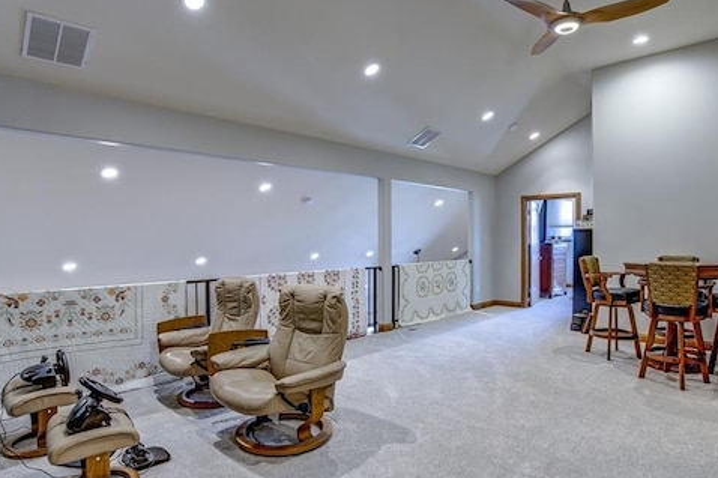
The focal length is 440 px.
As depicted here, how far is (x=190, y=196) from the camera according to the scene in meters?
5.70

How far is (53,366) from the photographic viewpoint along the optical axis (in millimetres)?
3377

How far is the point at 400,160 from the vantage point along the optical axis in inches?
269

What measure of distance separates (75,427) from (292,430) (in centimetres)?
143

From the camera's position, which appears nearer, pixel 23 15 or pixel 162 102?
pixel 23 15

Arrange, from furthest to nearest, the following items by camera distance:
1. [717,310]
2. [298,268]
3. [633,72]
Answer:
[298,268]
[633,72]
[717,310]

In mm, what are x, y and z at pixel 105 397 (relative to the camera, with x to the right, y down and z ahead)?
(-1429, 897, 2475)

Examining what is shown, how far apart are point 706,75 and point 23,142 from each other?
765 cm

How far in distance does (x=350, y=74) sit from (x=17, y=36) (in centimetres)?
283

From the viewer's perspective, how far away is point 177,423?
3.41 metres

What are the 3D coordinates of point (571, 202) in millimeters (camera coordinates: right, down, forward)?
(5568, -960, 11298)

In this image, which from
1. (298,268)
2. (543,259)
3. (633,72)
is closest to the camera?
(633,72)

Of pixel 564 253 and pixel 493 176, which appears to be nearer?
pixel 493 176

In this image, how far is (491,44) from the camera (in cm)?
508

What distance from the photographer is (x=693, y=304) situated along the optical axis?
12.9 ft

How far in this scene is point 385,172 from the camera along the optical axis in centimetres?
657

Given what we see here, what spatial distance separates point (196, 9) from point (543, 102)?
538cm

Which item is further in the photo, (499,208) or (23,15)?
(499,208)

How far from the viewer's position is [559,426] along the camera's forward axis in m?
3.23

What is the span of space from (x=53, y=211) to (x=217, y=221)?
1.93 meters

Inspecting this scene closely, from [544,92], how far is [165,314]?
600 centimetres

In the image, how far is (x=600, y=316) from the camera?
6.16 meters

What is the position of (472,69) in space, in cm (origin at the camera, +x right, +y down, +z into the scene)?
(141, -209, 540)
